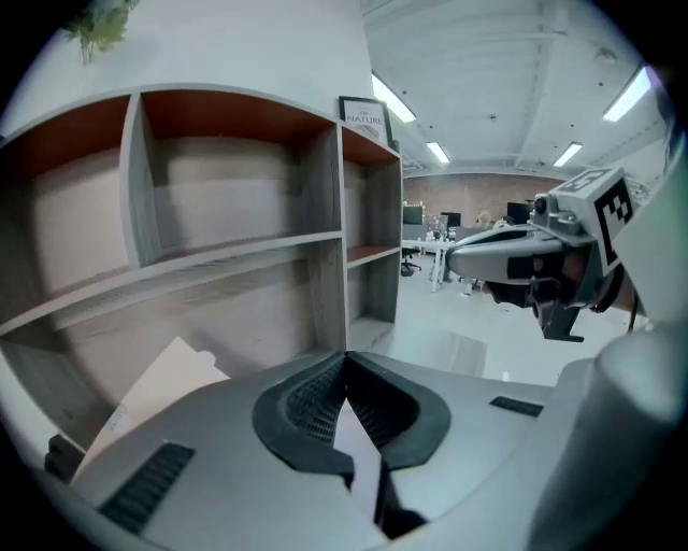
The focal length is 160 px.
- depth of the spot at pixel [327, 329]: 41.6 centimetres
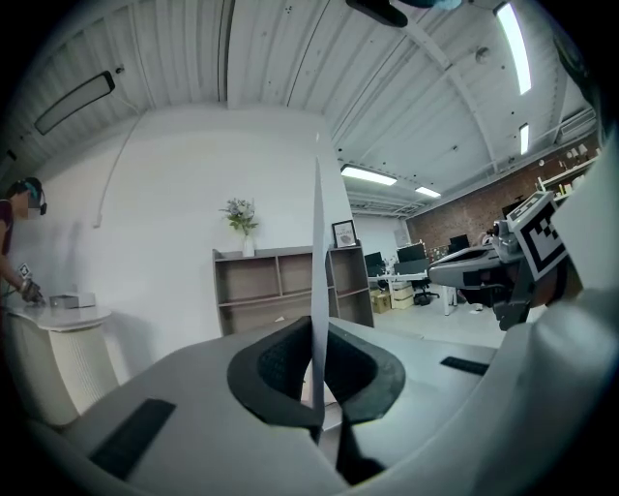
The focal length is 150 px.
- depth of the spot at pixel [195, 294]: 69.1 centimetres
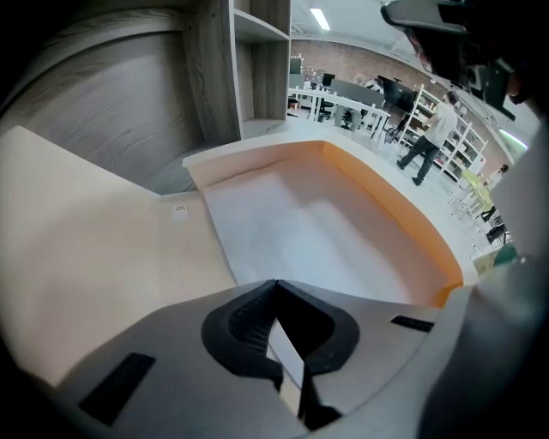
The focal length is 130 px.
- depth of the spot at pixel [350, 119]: 201.0 centimetres
